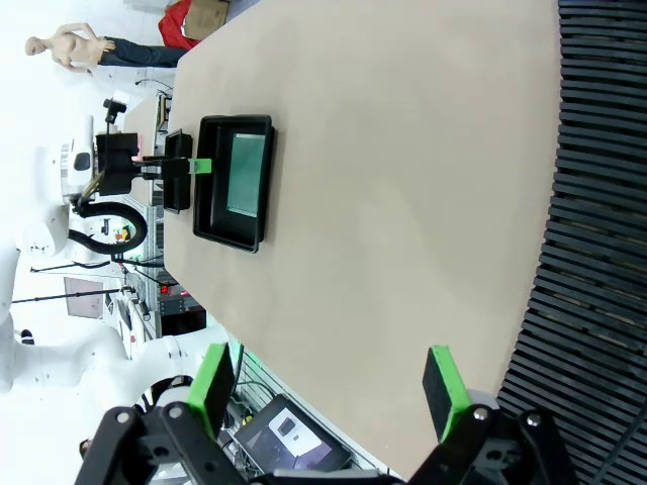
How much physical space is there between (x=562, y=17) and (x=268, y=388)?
0.864 metres

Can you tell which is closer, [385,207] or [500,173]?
[500,173]

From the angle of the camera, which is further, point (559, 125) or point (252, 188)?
point (252, 188)

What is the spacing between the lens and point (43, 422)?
2.540m

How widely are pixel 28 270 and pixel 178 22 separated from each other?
7.980 ft

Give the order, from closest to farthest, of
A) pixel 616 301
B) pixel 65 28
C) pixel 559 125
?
pixel 616 301, pixel 559 125, pixel 65 28

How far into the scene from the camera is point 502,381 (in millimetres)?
231

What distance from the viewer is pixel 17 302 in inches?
90.18

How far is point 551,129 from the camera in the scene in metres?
0.213

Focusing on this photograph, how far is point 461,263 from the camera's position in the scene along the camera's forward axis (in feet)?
0.926

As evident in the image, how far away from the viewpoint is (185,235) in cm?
80.2

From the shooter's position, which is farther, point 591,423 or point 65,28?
point 65,28

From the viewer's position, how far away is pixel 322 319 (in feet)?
1.400

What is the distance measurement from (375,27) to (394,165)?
0.154 m

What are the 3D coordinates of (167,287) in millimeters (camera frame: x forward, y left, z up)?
(2055, 948, -215)

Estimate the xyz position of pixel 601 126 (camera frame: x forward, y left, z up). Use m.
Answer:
(0.171, -0.175, 0.079)

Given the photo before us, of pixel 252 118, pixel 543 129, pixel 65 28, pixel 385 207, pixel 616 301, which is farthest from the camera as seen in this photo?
pixel 65 28

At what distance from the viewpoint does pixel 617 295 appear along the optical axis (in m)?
0.168

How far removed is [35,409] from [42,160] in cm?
377.9

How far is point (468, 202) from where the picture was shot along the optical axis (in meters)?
0.273

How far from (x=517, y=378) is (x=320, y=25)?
0.432 metres

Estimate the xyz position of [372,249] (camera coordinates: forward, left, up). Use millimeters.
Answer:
(358, -49, 3)

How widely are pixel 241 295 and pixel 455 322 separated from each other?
0.390 metres
